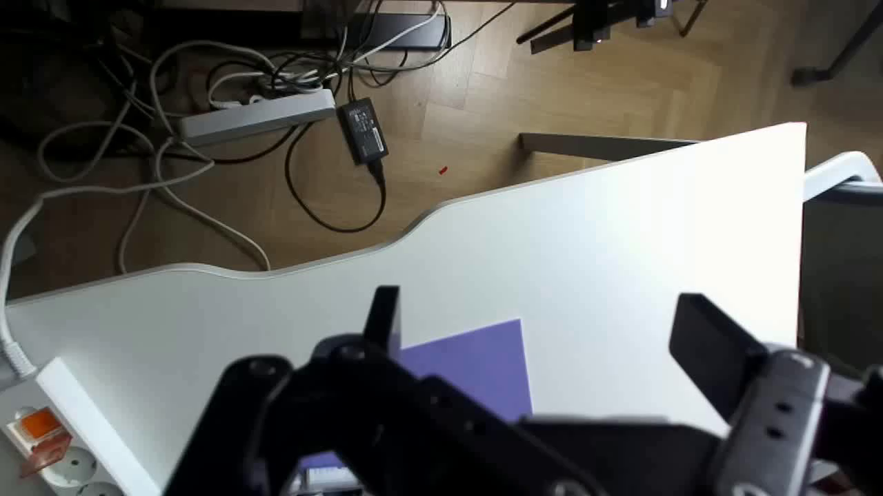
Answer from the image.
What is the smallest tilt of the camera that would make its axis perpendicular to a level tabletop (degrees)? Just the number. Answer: 21
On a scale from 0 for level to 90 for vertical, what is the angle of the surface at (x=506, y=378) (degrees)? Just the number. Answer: 0
